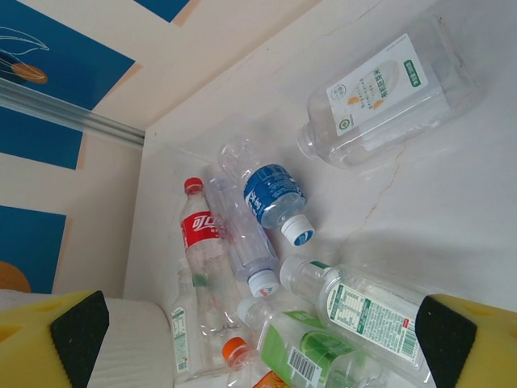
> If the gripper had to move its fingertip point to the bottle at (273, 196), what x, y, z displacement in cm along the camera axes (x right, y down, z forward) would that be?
1.7, -3.2, 24.9
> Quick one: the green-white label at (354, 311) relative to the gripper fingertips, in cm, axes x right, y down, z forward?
7.4, 5.7, 14.9
